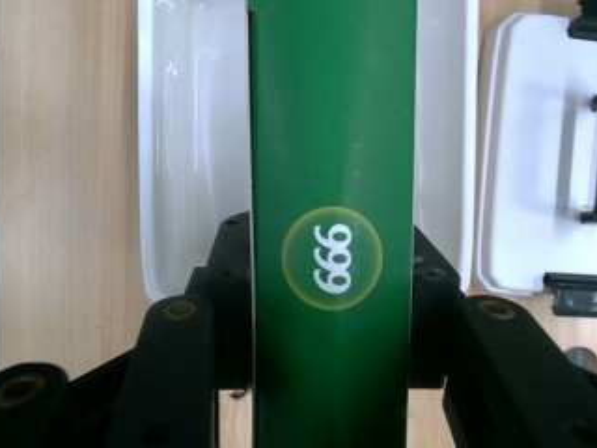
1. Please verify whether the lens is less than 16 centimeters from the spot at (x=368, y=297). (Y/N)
Y.
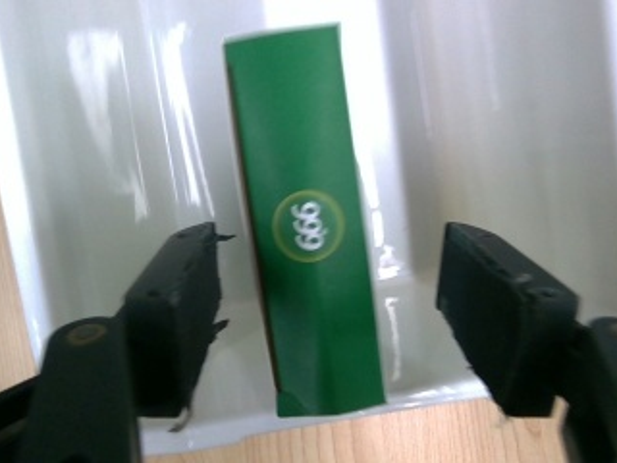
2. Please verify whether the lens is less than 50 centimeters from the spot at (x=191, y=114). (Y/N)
Y.
